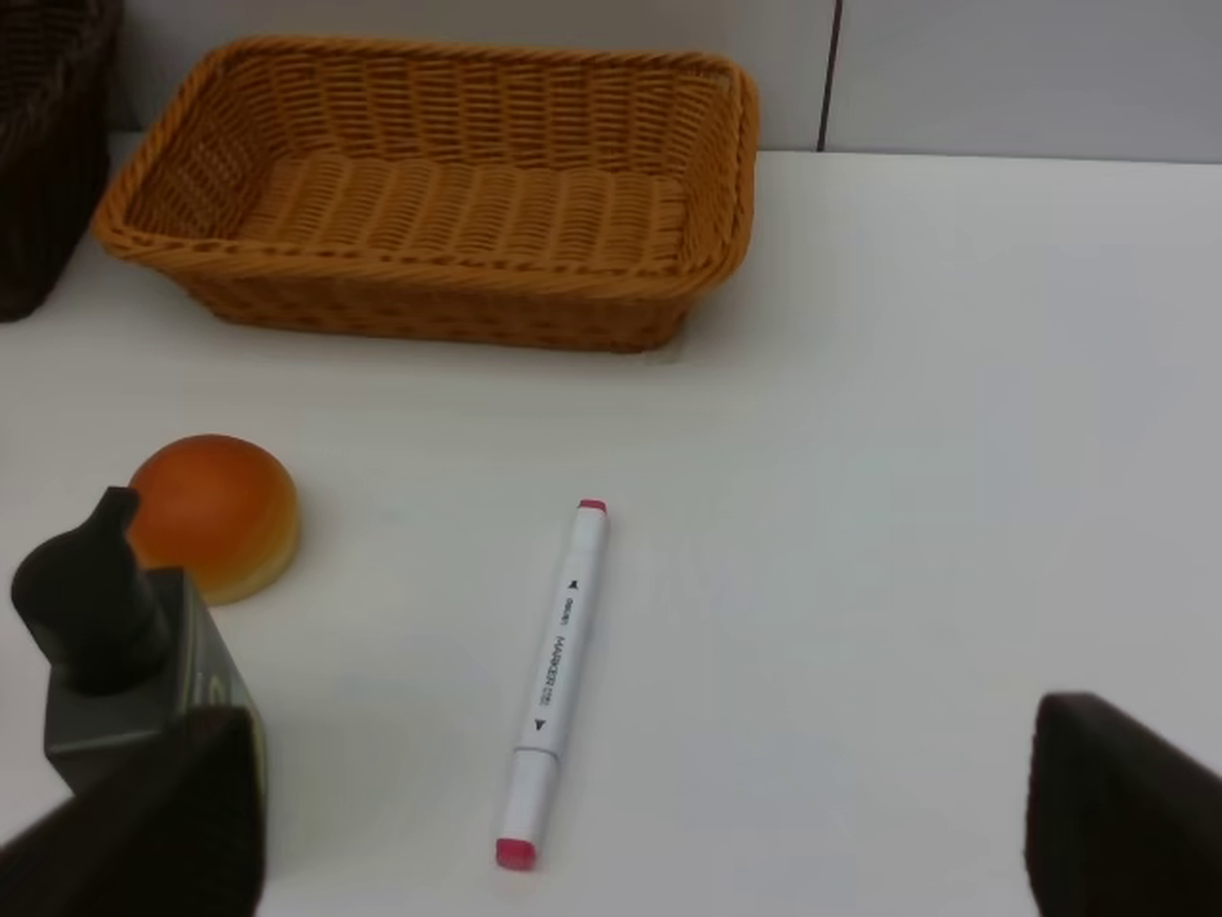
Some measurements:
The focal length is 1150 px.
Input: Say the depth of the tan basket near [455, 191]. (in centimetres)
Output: 64.6 centimetres
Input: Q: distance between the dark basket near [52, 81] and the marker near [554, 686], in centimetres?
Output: 38.5 centimetres
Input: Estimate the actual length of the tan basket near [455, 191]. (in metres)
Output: 0.295 metres
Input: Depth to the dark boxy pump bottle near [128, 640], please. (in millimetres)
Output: 314 millimetres
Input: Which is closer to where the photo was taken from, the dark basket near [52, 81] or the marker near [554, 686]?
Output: The marker
